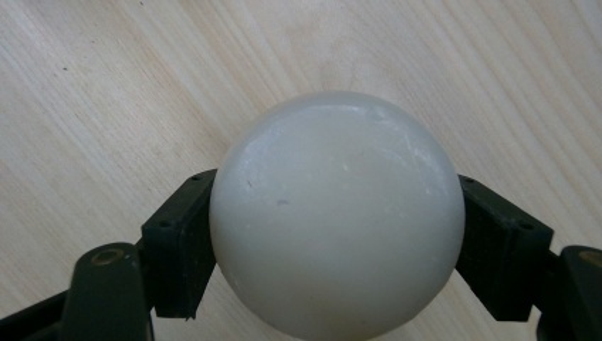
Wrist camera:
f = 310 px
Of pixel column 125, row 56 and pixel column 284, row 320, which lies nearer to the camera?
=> pixel column 284, row 320
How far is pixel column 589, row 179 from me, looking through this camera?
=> 0.155 m
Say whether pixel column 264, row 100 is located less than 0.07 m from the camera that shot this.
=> no
